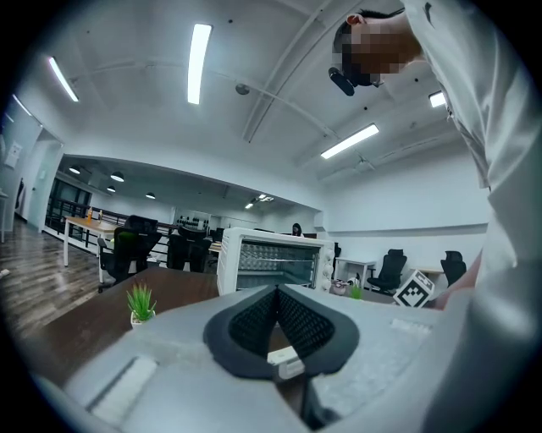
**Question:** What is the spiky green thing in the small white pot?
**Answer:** A small potted plant

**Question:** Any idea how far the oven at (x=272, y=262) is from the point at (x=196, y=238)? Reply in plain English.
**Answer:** Just about 126 centimetres.

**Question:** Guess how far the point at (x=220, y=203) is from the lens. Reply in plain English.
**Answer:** It's about 409 centimetres away.

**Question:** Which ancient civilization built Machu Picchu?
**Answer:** The Inca

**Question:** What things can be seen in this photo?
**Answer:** A toaster oven, a potted plant, office chairs, tables, ceiling lights, a person, a cube with a black-and-white marker, and gripper jaws

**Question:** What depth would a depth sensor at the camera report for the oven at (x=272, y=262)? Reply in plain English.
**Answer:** Roughly 63 centimetres.

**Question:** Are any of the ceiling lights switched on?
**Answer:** Yes, several of the ceiling lights are on.

